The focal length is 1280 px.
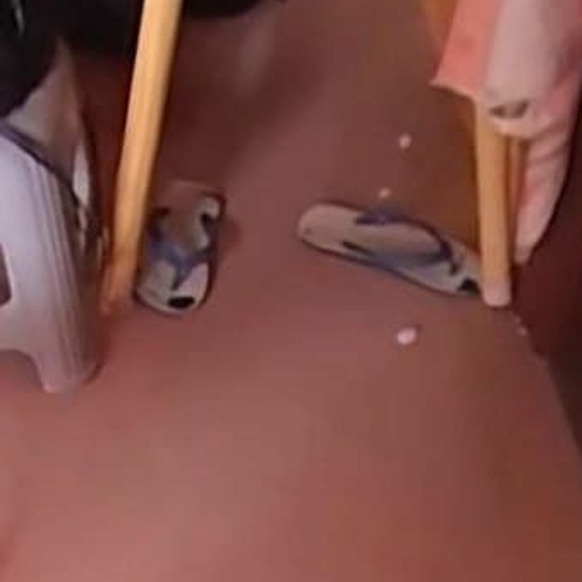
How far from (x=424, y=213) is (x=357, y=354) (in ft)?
0.833

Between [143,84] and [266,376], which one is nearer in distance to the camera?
[143,84]

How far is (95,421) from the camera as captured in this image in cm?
146.9

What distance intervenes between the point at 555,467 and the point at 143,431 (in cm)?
47.7

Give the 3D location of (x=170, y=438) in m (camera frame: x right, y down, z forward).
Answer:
(-0.141, 0.173, 1.489)

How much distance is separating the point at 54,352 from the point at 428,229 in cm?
54.5

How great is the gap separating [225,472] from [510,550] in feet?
1.125

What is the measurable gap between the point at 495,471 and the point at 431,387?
127mm

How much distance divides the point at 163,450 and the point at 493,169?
0.491m

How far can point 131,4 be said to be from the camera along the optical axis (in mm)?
1319

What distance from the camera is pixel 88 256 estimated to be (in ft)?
4.537

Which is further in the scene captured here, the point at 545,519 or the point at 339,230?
the point at 339,230

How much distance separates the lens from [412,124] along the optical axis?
5.656 feet

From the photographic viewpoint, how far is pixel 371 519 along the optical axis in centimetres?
146.7

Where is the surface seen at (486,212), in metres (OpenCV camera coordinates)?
(0.228, -0.091, 1.514)

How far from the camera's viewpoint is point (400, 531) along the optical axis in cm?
146.1

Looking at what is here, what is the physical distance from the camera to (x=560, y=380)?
1.563 meters

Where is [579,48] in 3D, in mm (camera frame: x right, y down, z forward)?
(255, -212, 1161)

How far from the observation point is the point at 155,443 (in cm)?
148.4

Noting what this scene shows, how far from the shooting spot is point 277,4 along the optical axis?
1919mm
